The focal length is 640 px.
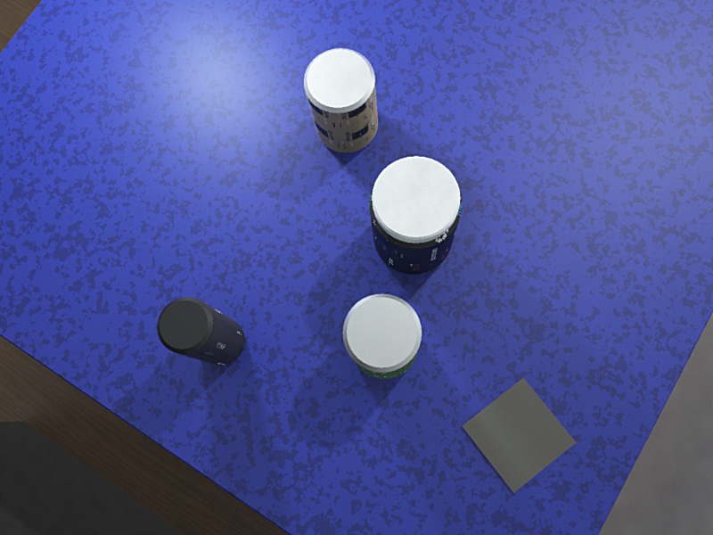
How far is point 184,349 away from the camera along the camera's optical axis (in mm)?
585

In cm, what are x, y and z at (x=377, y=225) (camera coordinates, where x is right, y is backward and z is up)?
(2.0, -61.4, 4.0)

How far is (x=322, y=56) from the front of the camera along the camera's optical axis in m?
0.670

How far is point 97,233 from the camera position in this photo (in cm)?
75.9

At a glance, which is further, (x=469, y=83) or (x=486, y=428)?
(x=469, y=83)

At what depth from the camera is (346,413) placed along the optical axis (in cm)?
69.4

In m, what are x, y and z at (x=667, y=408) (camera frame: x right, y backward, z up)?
(0.555, -1.146, -0.252)

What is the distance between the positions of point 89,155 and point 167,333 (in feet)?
1.033

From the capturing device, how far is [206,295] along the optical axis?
73.4cm

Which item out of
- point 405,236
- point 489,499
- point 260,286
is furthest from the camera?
point 260,286

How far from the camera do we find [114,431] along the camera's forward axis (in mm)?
1364

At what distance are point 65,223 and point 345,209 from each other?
33.4 cm

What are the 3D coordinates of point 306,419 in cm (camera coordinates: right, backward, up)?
(-5.4, -69.5, -16.4)

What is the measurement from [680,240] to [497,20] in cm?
33.9

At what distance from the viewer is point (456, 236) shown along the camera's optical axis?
730mm

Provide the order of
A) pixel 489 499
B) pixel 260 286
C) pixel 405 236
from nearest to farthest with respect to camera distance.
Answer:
1. pixel 405 236
2. pixel 489 499
3. pixel 260 286

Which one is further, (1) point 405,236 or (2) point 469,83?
(2) point 469,83

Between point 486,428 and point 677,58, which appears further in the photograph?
point 677,58

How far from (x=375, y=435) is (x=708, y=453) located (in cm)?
53.7

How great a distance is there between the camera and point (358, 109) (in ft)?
2.177

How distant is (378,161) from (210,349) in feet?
0.977

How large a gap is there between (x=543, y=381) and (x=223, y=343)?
0.339 metres

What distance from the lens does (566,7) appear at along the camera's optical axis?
2.584 feet
